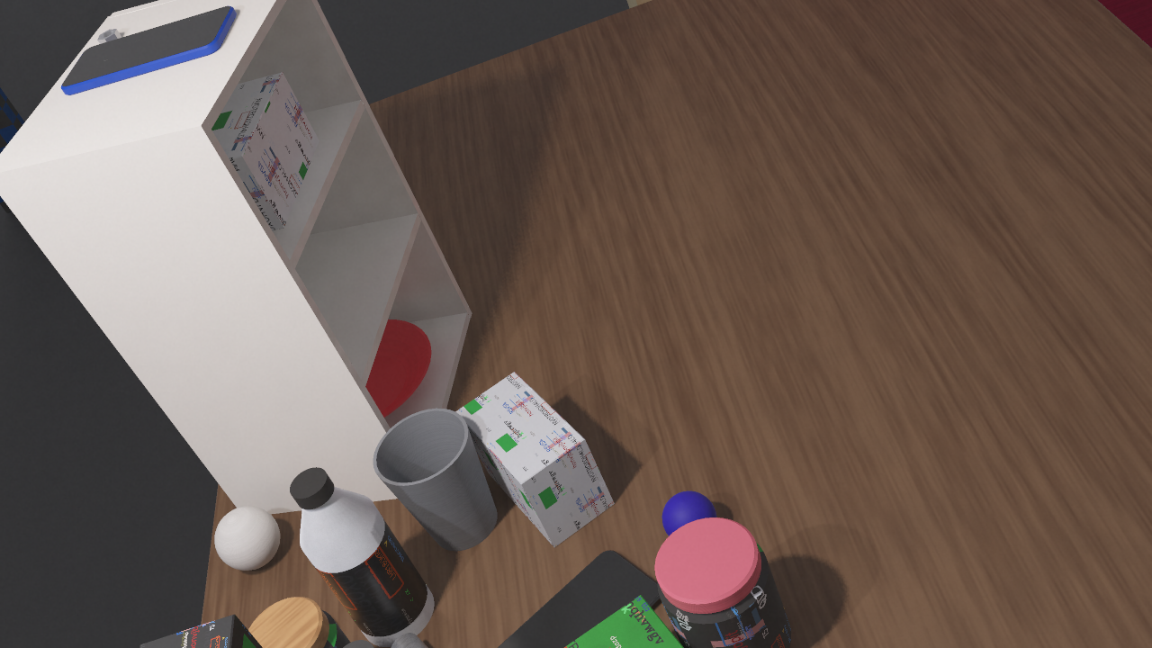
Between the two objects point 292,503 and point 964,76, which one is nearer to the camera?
point 292,503

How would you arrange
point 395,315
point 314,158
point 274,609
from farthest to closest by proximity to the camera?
point 395,315, point 314,158, point 274,609

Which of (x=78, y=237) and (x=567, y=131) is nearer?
(x=78, y=237)

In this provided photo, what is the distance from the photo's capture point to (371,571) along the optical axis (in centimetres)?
95.0

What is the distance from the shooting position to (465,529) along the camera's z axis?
3.407ft

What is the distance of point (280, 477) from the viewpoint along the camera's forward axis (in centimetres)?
112.8

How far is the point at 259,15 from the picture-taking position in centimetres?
98.9

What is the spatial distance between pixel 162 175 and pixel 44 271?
2530 millimetres

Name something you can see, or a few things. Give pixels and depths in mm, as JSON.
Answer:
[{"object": "bottle", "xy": [360, 559], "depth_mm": 939}, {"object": "nut", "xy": [109, 36], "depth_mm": 1037}]

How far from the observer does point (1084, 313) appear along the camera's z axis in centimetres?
103.3

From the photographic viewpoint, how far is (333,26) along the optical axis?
12.394 ft

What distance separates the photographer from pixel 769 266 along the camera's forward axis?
1205 mm

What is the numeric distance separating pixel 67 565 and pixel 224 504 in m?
1.29

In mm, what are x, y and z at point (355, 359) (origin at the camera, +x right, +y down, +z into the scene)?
(-189, 30, 1064)

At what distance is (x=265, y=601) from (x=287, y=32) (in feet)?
1.63

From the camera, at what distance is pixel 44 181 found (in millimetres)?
921

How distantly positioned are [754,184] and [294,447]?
0.55 metres

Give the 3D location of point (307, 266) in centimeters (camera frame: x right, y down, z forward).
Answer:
(-25.8, -5.5, 119.8)
